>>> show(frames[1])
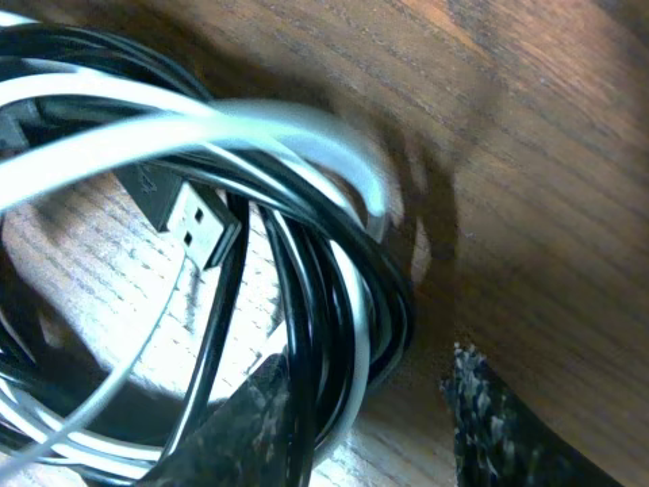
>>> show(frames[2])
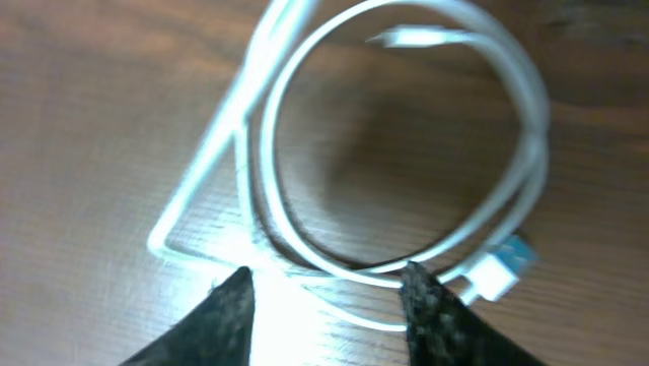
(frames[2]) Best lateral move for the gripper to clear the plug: left.
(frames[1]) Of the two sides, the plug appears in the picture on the left.
